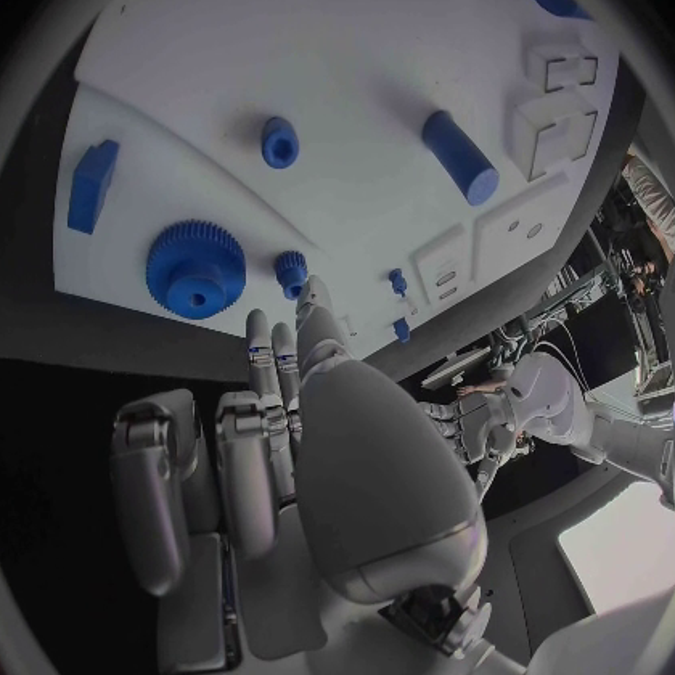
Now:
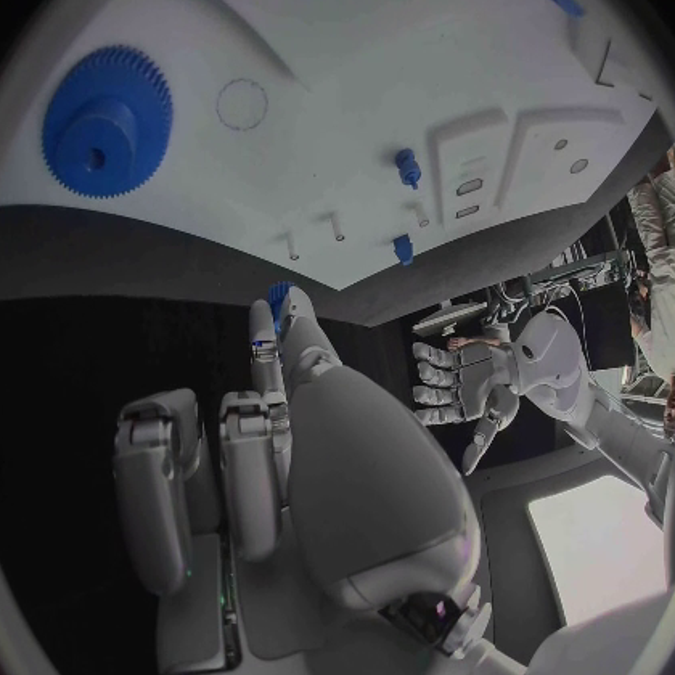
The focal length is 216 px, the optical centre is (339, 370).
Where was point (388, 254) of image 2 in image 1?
[390, 334]
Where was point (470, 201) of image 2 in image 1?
[448, 287]
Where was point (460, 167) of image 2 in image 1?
[436, 271]
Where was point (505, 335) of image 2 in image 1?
[510, 373]
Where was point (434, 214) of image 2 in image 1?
[422, 300]
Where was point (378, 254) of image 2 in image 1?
[383, 335]
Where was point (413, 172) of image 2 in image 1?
[401, 286]
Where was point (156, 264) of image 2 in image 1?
[213, 356]
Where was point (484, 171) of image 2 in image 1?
[455, 265]
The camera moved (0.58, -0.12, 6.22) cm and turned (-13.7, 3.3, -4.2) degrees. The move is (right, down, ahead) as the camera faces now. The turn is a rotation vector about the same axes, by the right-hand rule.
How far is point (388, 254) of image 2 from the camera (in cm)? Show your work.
In image 1: (390, 334)
Lens distortion: too large to triangulate
Depth by eye ≈ 25.2 cm
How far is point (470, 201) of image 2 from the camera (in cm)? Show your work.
In image 1: (448, 287)
Lens distortion: too large to triangulate
Depth by eye ≈ 15.4 cm
